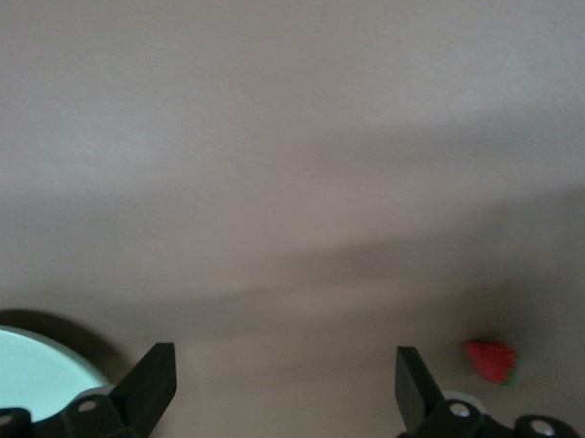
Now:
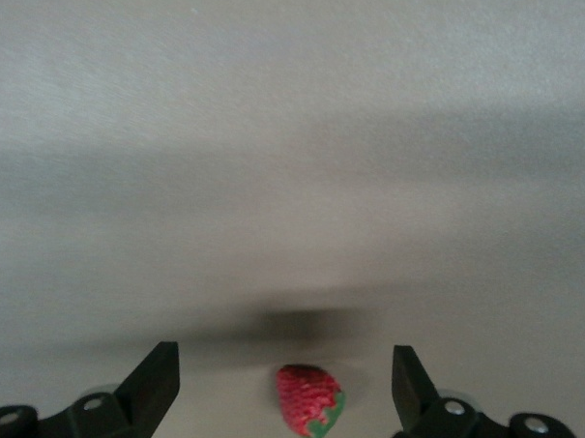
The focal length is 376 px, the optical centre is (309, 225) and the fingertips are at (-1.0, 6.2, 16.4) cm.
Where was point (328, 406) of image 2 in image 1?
[515, 362]
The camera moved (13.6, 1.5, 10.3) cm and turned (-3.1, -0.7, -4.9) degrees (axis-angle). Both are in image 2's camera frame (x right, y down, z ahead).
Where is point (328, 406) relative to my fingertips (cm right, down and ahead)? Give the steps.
Match in image 1: (515, 362)
Lens distortion: small
With the camera's turn undone = (515, 362) rotated by (3.1, 0.7, 4.9) degrees = (505, 357)
Shift in x = 505 - 328 = 177 px
Pixels from centre = 505 - 309 = 196 px
Depth = (focal length · move right - pixels from centre · move ahead) / shift = (376 · 13.6 - 196 · 10.3) / 177 = (5113.6 - 2018.8) / 177 = 3094.8 / 177 = 17.5 cm
Right of the camera = (x - centre x) · depth / focal length = (328 - 309) · 17.5 / 376 = 0.9 cm
Down from the camera = (y - centre y) · depth / focal length = (406 - 225) · 17.5 / 376 = 8.4 cm
From the fingertips = (right, down, depth) - fingertips = (0.9, 8.4, 17.5) - (-1.0, 6.2, 16.4) = (1.9, 2.2, 1.1) cm
Would closing now pinch that exact spot? no
